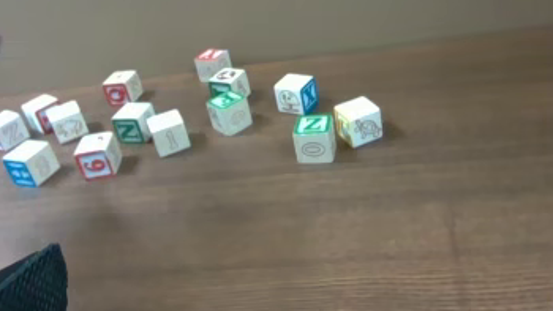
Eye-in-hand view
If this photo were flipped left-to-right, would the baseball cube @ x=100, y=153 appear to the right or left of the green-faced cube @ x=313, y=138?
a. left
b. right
b
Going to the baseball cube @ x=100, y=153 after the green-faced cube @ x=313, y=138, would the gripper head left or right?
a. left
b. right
a
